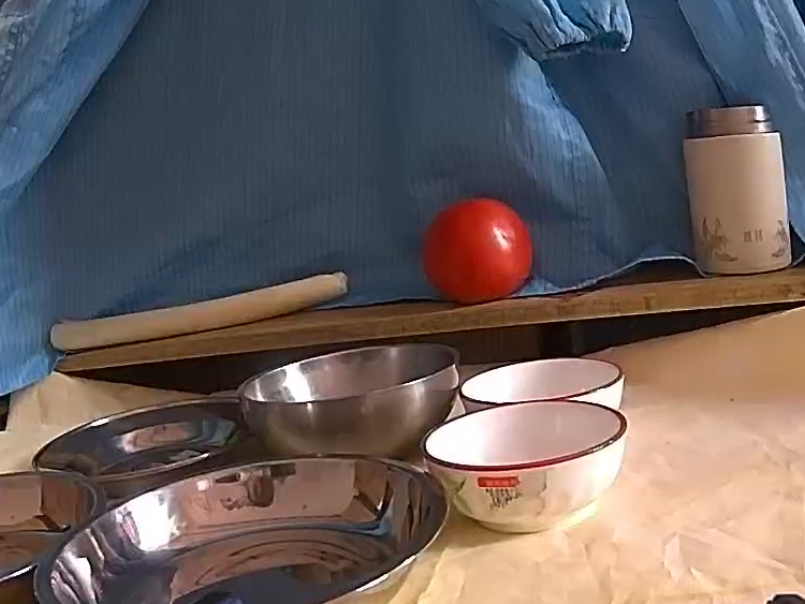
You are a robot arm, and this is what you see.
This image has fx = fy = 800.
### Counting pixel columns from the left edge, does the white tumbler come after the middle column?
yes

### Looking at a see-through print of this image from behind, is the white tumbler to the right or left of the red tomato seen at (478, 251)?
left

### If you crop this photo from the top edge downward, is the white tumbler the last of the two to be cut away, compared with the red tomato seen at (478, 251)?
no

